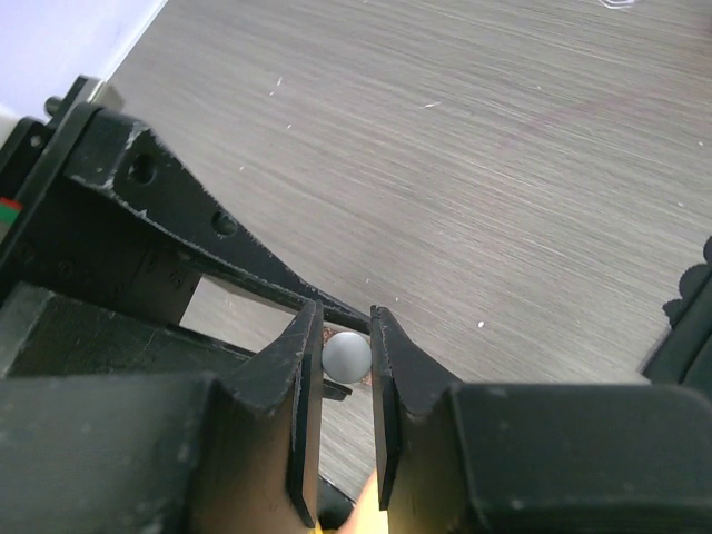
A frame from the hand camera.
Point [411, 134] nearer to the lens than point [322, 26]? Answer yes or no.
yes

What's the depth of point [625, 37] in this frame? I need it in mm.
438 millimeters

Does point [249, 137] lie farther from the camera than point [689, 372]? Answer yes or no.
yes

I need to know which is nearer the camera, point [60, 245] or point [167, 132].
point [60, 245]

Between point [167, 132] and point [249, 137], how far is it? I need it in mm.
117 millimeters

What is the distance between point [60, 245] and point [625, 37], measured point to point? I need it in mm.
529 millimeters

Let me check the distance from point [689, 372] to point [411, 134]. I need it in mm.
326 millimeters

